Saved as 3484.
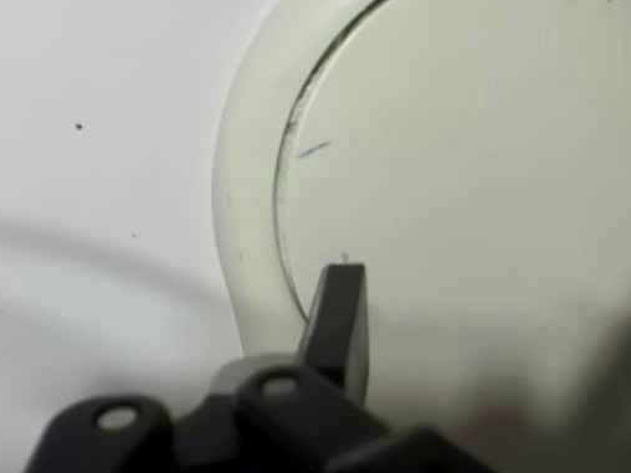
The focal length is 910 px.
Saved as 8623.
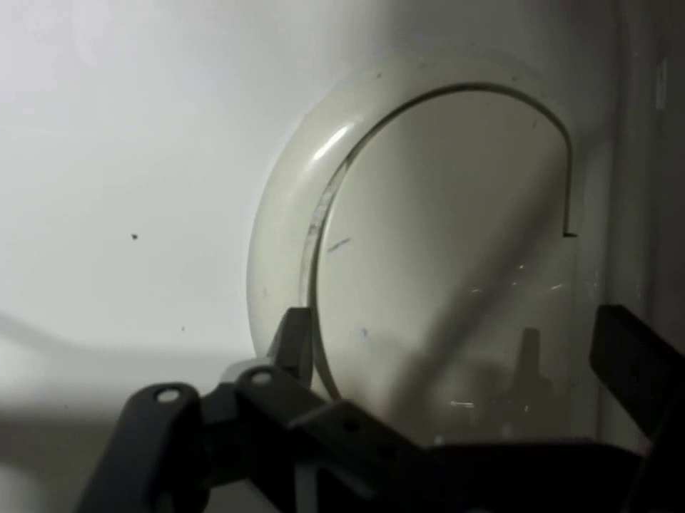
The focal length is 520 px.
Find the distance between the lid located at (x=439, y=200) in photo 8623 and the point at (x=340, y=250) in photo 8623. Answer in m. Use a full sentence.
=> The direct distance between the lid located at (x=439, y=200) in photo 8623 and the point at (x=340, y=250) in photo 8623 works out to 0.040 meters.
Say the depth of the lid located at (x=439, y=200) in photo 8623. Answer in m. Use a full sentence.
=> Along the camera's viewing axis, the lid located at (x=439, y=200) in photo 8623 is 0.175 meters out.
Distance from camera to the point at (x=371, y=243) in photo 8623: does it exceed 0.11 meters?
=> Yes
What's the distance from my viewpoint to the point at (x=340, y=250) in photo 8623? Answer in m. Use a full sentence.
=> Relative to the camera, the point at (x=340, y=250) in photo 8623 sits at a depth of 0.161 meters.
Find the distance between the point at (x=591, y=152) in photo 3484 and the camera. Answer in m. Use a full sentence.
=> Seen from the camera, the point at (x=591, y=152) in photo 3484 lies at a depth of 0.242 meters.
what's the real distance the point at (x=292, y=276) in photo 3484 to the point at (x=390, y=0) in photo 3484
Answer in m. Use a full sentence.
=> The distance of the point at (x=292, y=276) in photo 3484 from the point at (x=390, y=0) in photo 3484 is about 0.074 meters.
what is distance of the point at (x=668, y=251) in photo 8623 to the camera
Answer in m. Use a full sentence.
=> Relative to the camera, the point at (x=668, y=251) in photo 8623 sits at a depth of 0.252 meters.
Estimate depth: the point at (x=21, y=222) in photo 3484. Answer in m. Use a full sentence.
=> In camera coordinates, the point at (x=21, y=222) in photo 3484 has a depth of 0.229 meters.
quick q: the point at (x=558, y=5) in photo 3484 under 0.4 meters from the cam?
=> Yes
